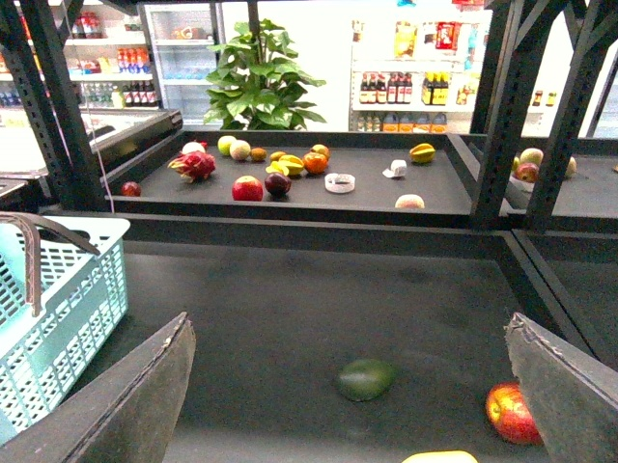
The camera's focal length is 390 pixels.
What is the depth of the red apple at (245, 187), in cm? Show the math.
True span ≈ 8.6 cm
Opposite edges: (233, 187), (262, 189)
Span in the image = √((262 - 233)² + (189 - 187)²) = 29 px
Depth = focal length · true span / span in the image = 390 · 8.6 / 29 = 115.7 cm
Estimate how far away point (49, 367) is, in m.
0.52
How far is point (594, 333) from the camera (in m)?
0.62
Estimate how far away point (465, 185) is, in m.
1.26
